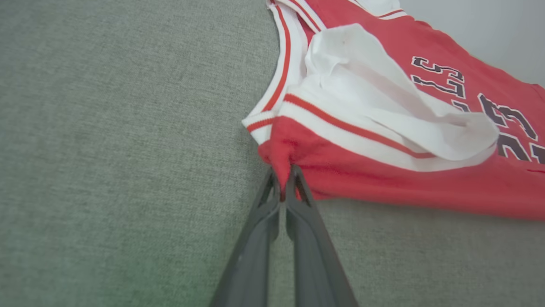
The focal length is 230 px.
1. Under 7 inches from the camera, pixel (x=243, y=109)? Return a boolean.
true
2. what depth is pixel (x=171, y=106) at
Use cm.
approx. 12.8 centimetres
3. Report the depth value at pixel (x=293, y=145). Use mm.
approx. 114 millimetres
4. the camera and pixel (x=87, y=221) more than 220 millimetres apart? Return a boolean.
false
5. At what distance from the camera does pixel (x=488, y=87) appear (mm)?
approx. 246 millimetres
